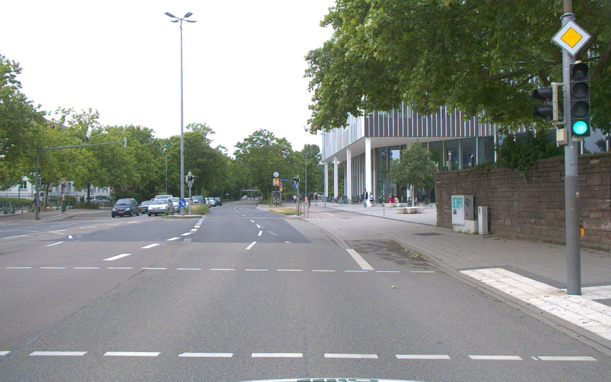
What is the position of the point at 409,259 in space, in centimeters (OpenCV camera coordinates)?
(253, 173, 1309)

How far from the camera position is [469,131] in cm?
6338

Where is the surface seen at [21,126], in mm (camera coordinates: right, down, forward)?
(-23241, -4691, 41269)

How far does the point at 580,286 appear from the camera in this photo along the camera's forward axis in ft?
26.0

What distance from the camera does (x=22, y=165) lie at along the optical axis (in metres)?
51.7

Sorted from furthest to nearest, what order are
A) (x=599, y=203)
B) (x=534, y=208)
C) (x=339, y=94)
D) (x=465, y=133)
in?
(x=465, y=133) → (x=339, y=94) → (x=534, y=208) → (x=599, y=203)

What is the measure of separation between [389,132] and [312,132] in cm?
4483

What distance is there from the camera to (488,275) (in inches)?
396

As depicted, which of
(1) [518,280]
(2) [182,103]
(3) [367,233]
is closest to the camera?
(1) [518,280]

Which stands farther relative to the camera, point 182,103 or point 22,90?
point 22,90

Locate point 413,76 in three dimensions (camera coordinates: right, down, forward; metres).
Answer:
(2.61, -2.68, 13.00)

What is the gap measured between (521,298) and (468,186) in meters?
12.6

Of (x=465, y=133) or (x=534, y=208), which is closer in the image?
(x=534, y=208)

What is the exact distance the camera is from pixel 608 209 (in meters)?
12.4

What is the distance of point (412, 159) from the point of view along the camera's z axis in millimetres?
46346

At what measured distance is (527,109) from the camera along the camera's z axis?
1727 cm

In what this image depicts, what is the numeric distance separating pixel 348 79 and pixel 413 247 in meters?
5.66

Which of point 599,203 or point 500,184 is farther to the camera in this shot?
point 500,184

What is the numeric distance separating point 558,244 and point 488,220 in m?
4.16

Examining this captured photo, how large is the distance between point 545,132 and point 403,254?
1387 cm

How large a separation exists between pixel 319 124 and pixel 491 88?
648 centimetres

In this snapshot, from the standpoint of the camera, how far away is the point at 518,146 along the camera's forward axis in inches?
626

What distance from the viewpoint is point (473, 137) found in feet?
211
